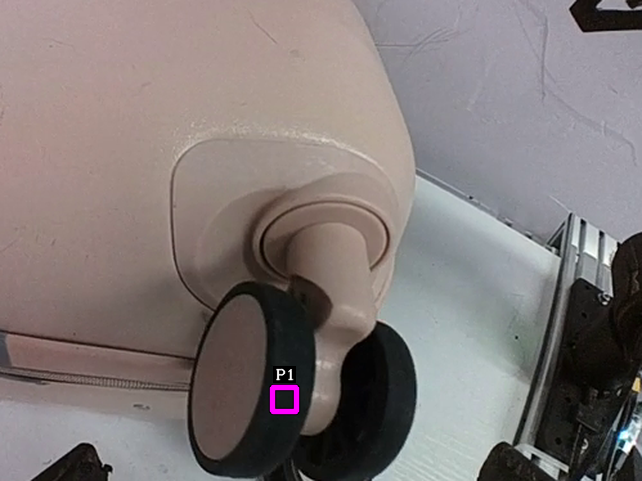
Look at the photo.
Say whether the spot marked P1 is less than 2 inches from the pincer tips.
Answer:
Yep
